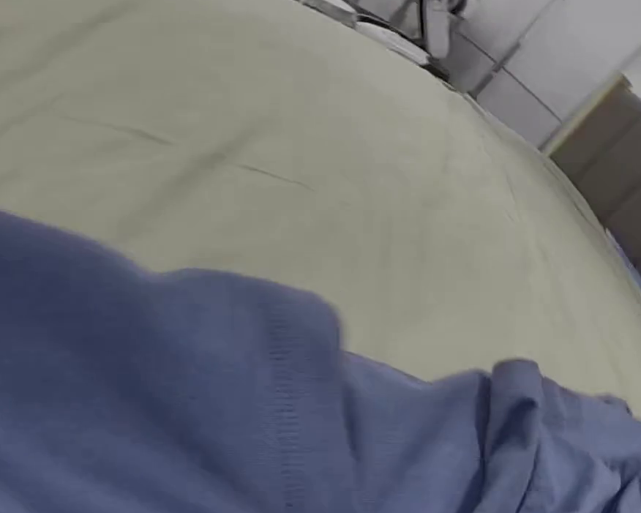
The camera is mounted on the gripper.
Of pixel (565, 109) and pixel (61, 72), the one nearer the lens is pixel (61, 72).
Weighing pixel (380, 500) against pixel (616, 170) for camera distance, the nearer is pixel (380, 500).
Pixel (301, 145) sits 30 cm from the camera.
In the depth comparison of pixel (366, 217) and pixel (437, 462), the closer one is pixel (437, 462).
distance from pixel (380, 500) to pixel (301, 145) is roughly 24 cm
